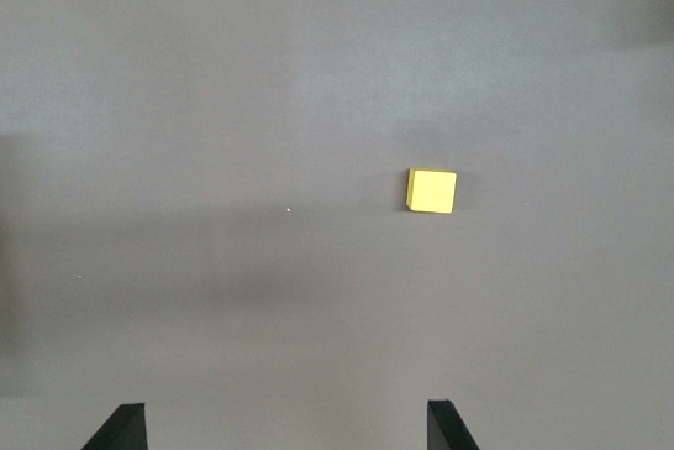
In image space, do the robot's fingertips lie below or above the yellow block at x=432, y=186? Below
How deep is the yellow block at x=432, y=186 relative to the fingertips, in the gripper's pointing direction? 41.7cm
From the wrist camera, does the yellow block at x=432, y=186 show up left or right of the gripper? Right
